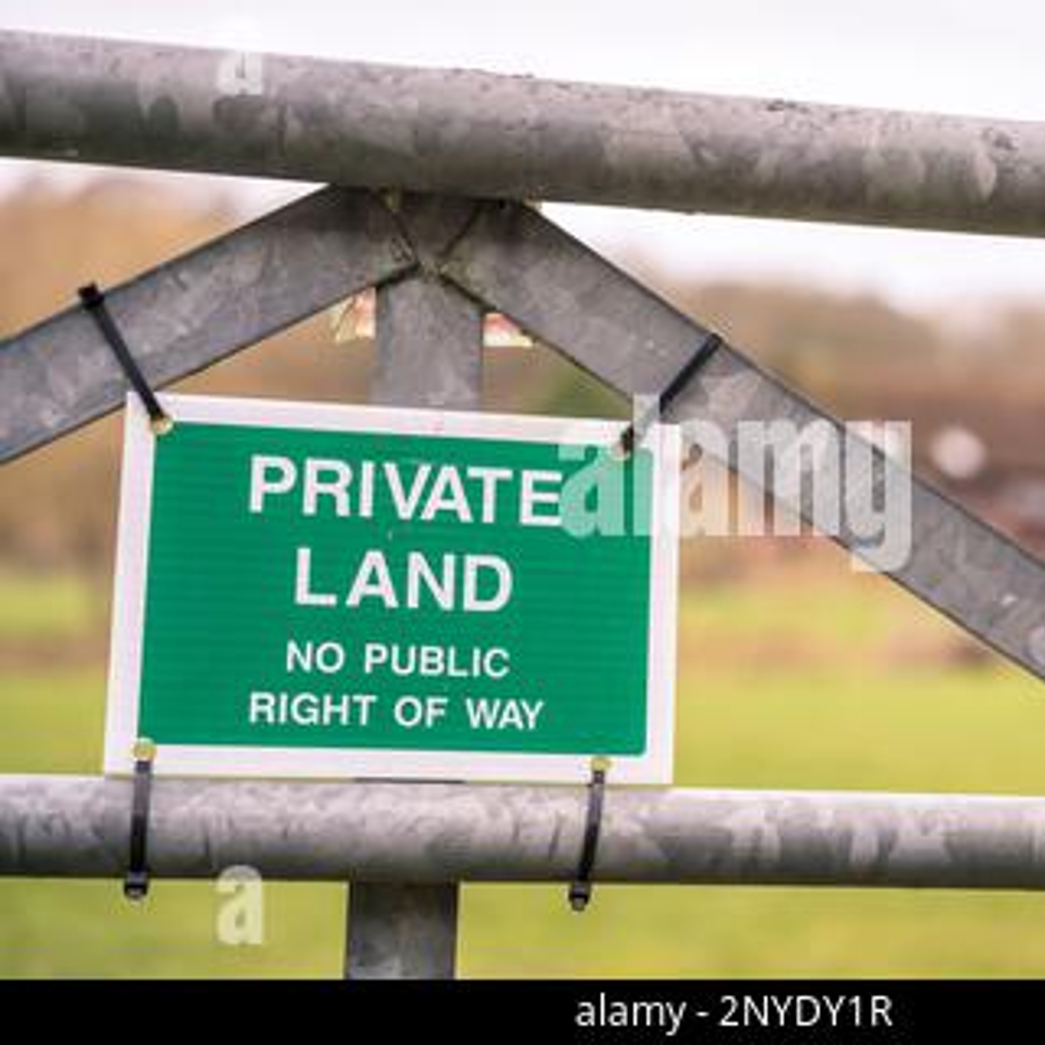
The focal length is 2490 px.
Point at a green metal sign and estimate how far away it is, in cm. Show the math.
Pixel: (393, 592)
Opposite edges: (119, 586), (674, 605)
Size in pixels = √((674 - 119)² + (605 - 586)²) = 555 px
Physical size ≈ 30.2 cm
Distance from the camera = focal length · physical size / size in pixels = 2490 · 30.2 / 555 = 135.5 cm
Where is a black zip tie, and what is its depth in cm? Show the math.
Pixel: (138, 821)
Opposite edges: (135, 899), (145, 742)
Size in pixels = √((145 - 135)² + (899 - 742)²) = 157 px
Physical size ≈ 8.2 cm
Distance from the camera = focal length · physical size / size in pixels = 2490 · 8.2 / 157 = 130.1 cm
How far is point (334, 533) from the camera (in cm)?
134.7
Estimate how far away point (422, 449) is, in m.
1.36
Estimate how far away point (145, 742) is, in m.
1.33
